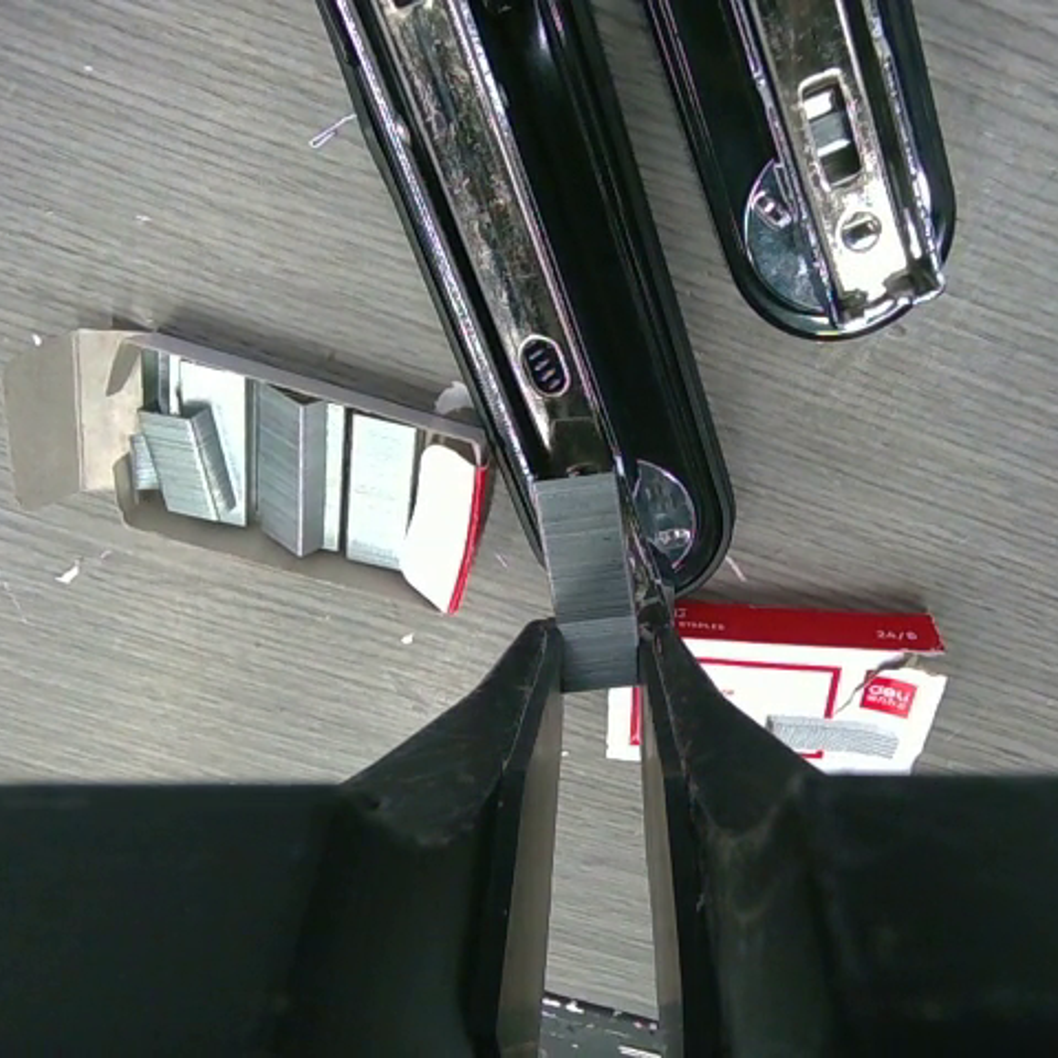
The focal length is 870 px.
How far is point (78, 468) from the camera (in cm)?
16.6
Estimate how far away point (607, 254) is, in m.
0.137
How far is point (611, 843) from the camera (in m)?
0.235
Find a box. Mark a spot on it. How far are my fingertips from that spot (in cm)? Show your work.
Where the fingertips would meet: pixel (601, 643), depth ≈ 14.9 cm
Box: pixel (76, 395), depth ≈ 15.8 cm
Forward = object depth - fingertip depth = 15.8 - 14.9 = 0.9 cm
Right of the fingertips ≈ -9.7 cm
Down from the fingertips ≈ -4.4 cm
Total distance = sqrt(forward^2 + right^2 + down^2) = sqrt(0.9^2 + (-9.7)^2 + (-4.4)^2) = 10.7 cm
